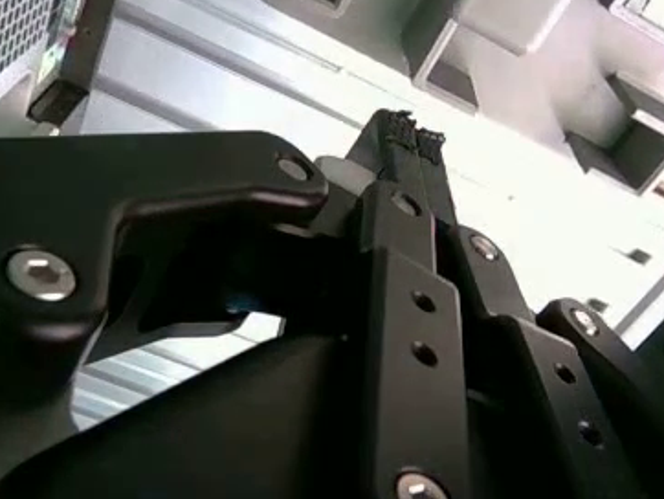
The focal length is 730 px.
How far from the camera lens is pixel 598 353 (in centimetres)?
12.0

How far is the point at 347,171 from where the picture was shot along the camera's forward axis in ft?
0.477

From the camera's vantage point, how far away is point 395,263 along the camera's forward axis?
105 millimetres

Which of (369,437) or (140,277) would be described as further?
(140,277)

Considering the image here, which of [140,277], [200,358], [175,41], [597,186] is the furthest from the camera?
[200,358]

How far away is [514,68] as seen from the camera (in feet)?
1.155

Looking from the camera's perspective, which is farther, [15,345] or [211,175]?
[211,175]

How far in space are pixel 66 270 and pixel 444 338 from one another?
0.156 feet

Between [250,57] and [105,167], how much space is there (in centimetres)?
27.7

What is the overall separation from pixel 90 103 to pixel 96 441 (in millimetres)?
338

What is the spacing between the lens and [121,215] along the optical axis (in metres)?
0.090

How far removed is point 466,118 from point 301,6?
0.098m

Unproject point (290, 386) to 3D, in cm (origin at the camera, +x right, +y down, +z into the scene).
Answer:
(-0.5, 1.6, 8.5)

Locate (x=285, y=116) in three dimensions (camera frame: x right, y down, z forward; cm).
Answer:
(-2.4, -6.7, 37.5)

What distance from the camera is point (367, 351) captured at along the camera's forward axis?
8.6 cm

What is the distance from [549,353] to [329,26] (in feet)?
0.892

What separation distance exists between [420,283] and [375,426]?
3.4cm

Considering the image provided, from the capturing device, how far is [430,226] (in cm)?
12.8

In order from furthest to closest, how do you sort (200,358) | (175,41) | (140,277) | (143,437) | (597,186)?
(200,358) > (597,186) > (175,41) > (140,277) > (143,437)

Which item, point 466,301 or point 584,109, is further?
point 584,109

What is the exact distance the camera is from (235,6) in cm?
34.7

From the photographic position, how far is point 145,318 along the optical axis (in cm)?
10.6

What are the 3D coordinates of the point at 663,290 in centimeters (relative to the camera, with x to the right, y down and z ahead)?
(19.6, 2.4, 42.6)
